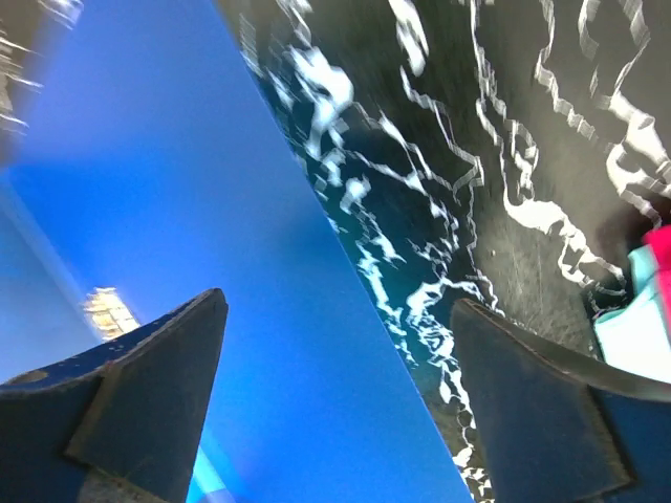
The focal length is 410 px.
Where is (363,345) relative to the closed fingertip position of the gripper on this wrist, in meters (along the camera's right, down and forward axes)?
(0.017, 0.040, 0.123)

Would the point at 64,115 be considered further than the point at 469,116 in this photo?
Yes

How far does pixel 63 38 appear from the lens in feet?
0.824

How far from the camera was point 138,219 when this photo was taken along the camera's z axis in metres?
0.276

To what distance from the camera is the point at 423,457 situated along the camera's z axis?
288mm

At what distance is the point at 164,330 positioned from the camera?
103 mm

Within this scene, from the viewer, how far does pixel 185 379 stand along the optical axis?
110 mm

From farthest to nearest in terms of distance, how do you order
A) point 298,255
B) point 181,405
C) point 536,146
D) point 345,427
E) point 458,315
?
point 345,427 → point 298,255 → point 536,146 → point 458,315 → point 181,405

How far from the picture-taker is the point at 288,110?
23.8 cm

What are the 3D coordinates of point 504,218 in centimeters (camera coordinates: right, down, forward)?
(9.4, -2.1, 23.3)

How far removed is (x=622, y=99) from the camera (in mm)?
206

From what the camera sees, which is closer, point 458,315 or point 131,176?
point 458,315

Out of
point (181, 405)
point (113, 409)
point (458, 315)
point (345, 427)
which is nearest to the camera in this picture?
point (113, 409)

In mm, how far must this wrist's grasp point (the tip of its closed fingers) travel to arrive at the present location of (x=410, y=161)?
119

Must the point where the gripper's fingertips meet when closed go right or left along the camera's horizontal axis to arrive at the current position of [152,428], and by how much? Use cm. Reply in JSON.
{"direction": "left", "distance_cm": 4.0}

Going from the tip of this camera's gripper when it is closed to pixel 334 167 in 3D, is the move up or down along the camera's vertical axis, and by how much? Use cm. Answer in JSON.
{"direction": "up", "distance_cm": 7.2}

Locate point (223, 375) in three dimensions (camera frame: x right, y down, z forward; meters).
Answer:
(-0.085, 0.088, 0.300)

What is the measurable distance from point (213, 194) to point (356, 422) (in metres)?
0.185

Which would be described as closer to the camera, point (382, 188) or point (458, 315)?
point (458, 315)

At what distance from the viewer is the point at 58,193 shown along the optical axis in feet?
0.928

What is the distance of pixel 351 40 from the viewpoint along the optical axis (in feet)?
0.727

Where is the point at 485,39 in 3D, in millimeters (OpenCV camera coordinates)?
(75, -112, 210)

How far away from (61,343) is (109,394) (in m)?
0.307

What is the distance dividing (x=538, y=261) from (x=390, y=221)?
0.290ft

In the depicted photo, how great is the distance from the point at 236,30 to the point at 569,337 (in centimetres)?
26.5

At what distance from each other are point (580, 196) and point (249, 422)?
0.882 ft

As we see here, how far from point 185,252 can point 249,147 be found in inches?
3.35
